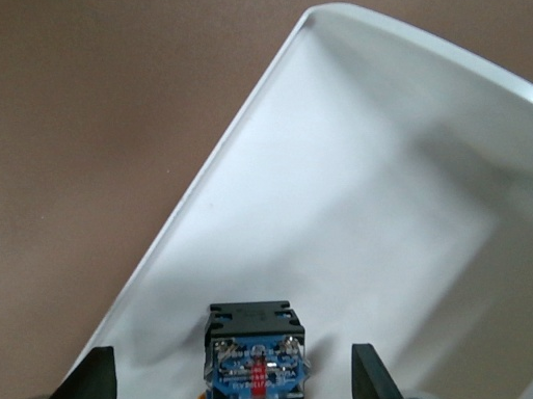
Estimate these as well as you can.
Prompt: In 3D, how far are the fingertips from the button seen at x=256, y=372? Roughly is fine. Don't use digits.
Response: One inch.

